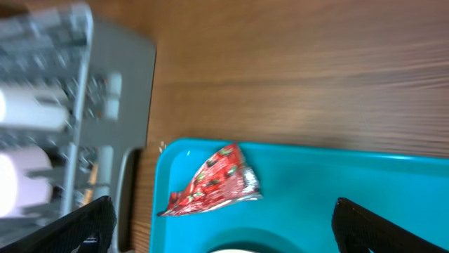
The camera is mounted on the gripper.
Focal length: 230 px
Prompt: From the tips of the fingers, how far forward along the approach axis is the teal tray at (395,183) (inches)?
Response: 4.0 inches or so.

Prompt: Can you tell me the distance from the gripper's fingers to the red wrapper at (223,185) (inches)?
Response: It's 6.7 inches.

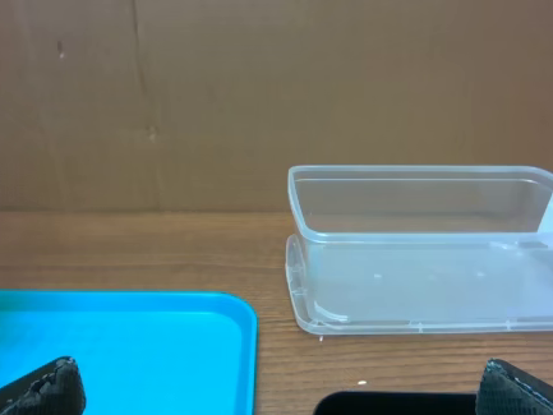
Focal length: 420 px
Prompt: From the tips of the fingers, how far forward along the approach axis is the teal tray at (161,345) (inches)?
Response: 8.6 inches or so.

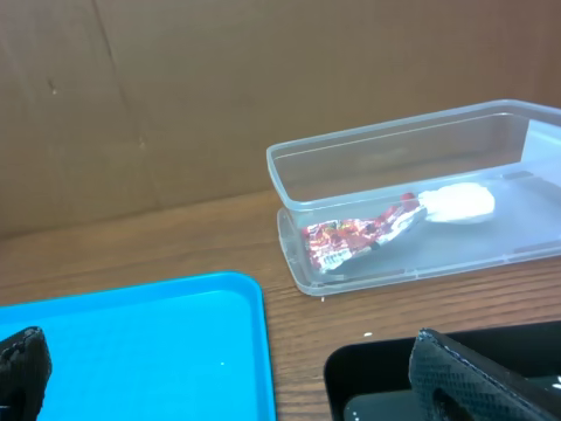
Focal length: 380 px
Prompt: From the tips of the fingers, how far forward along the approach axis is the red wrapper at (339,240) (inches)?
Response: 9.3 inches or so.

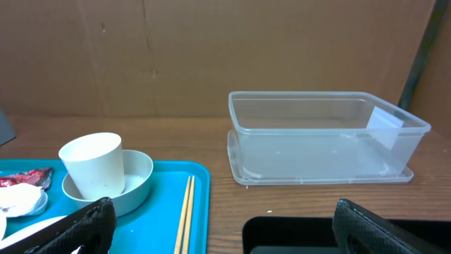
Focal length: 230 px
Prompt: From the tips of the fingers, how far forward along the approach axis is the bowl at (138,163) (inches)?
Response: 9.7 inches or so.

